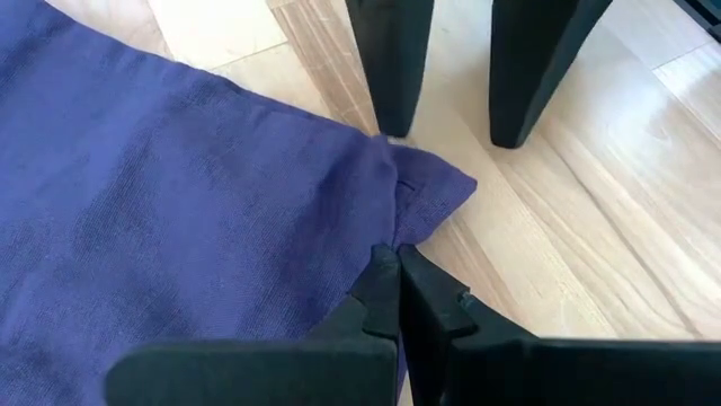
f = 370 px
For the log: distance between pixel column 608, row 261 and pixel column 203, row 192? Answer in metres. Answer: 0.154 meters
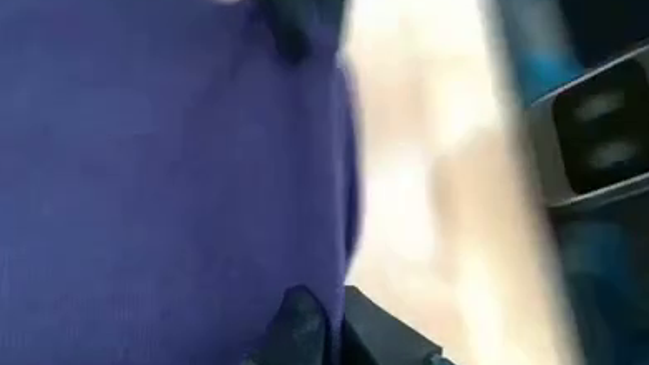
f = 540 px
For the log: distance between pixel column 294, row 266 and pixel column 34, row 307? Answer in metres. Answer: 0.058 meters
